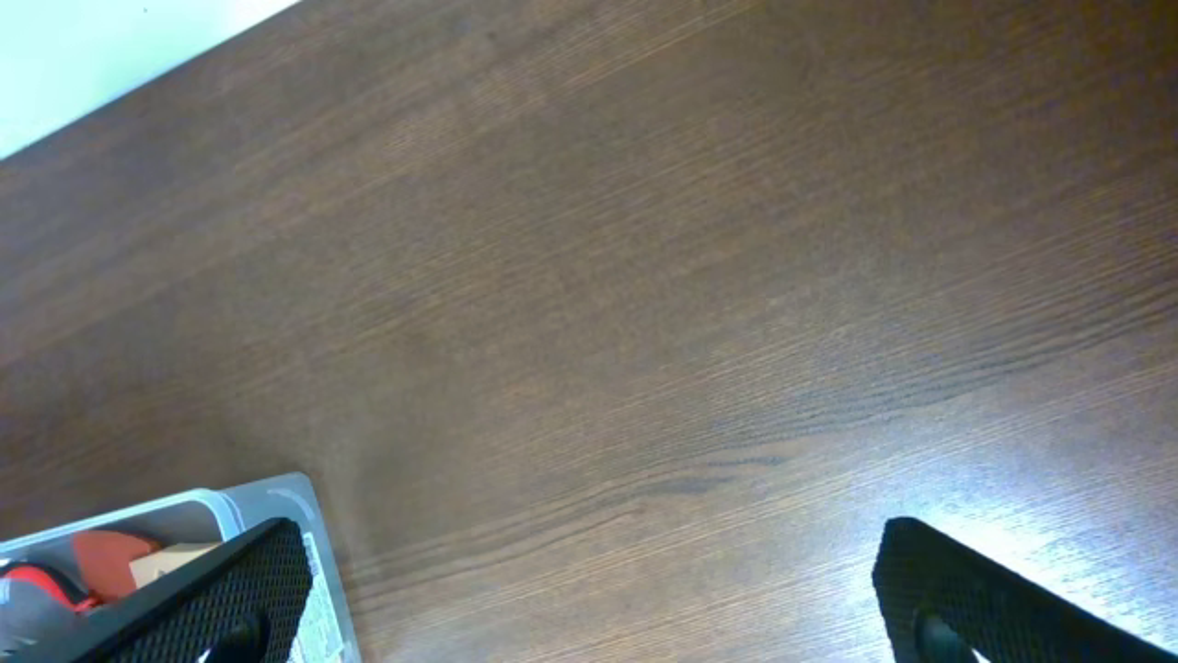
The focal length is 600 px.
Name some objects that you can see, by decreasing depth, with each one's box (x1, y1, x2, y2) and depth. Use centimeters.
1. red object: [0, 562, 101, 613], 45.2 cm
2. red object: [72, 530, 160, 602], 44.5 cm
3. gray plastic bin: [0, 473, 361, 663], 43.8 cm

